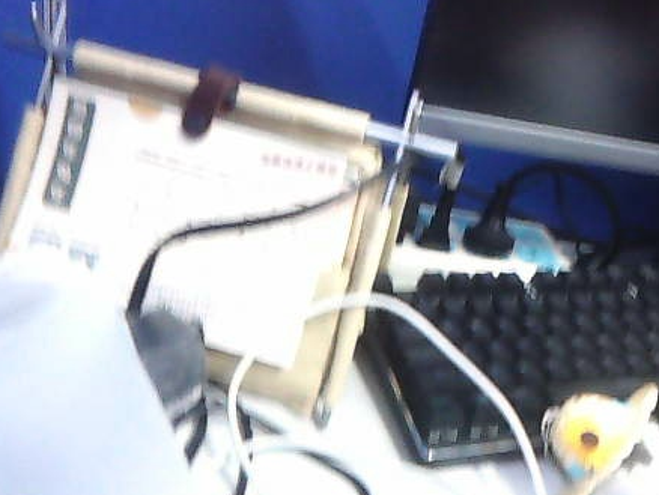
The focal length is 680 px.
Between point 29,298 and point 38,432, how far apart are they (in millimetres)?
83

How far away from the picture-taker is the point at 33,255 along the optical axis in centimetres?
33.3

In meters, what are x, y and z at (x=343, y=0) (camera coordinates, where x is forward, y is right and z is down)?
(0.515, 0.011, -0.185)

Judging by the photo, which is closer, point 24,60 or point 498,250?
point 24,60

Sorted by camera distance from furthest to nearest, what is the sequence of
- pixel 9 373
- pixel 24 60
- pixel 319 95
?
pixel 319 95, pixel 24 60, pixel 9 373

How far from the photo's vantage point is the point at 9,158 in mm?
434

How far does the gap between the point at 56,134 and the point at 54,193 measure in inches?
1.18

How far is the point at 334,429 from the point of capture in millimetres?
359

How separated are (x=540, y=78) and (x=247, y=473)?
271mm

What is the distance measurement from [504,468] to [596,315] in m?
0.14

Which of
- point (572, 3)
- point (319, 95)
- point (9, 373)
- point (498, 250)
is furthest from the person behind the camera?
point (319, 95)

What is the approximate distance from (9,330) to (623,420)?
10.78 inches

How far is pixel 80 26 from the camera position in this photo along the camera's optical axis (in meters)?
0.52

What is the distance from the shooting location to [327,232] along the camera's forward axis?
1.149 feet

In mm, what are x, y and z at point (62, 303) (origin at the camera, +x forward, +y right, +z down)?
(318, -118, 25)

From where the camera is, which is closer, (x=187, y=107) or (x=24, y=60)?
(x=187, y=107)

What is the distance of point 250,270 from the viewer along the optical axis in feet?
1.16

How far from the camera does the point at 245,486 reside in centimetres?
31.7

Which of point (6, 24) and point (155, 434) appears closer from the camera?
point (155, 434)

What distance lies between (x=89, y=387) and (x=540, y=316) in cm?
26.8

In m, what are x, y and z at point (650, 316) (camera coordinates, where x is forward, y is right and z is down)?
(0.437, 0.213, 0.046)

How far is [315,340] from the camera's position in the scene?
0.35 m

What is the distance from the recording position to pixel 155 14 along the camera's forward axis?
51.5cm
